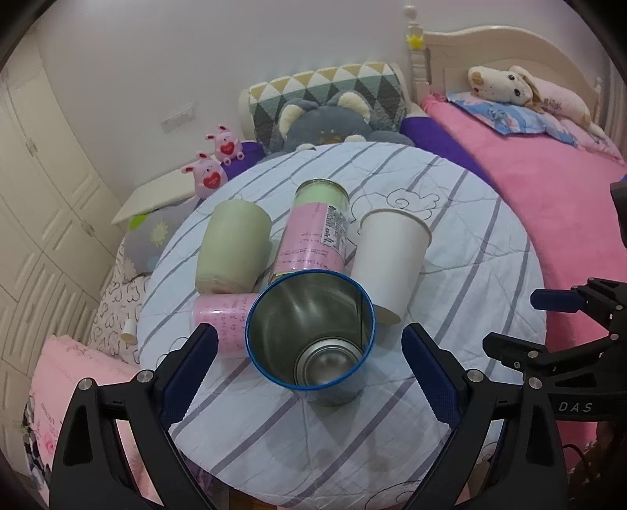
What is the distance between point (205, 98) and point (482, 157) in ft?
4.155

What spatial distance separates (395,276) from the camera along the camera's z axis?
0.181 meters

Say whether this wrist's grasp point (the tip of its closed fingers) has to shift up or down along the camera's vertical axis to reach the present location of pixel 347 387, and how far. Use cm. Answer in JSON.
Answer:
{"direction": "down", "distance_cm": 3.5}

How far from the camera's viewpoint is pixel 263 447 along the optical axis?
0.156 m

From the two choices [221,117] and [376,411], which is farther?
[221,117]

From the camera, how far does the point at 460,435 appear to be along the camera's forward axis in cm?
4.2

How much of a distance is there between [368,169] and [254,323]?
32.0cm

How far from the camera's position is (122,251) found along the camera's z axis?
115.2 centimetres

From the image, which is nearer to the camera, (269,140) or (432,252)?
(432,252)

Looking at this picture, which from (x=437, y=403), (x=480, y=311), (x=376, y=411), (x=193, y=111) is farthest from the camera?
(x=193, y=111)

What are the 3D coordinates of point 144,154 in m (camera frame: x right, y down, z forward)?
(-1.077, -0.679, 1.213)

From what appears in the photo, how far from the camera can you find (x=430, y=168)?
1.086 feet

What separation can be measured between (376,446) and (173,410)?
0.520ft

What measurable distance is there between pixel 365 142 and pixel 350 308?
1.297 ft

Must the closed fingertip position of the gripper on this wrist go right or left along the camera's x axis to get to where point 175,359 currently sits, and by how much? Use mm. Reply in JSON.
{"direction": "left", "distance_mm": 51}

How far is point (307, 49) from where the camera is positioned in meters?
0.790

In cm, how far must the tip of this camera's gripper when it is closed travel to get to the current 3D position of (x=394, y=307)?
7.8

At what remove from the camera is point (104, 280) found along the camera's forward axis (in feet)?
4.356

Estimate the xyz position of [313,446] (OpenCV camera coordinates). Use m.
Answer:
(0.004, 0.152, 0.151)

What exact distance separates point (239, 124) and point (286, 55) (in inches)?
16.45

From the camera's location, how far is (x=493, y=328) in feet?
0.548

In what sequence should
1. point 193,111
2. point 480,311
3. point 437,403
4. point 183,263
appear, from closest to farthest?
point 437,403 → point 480,311 → point 183,263 → point 193,111

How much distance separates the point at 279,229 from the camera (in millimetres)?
322

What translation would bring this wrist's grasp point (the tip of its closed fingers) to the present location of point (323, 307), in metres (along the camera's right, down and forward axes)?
(0.010, -0.004, 0.015)

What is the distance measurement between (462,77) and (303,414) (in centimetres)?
135.8

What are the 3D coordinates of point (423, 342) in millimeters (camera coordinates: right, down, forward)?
(49, 36, 89)
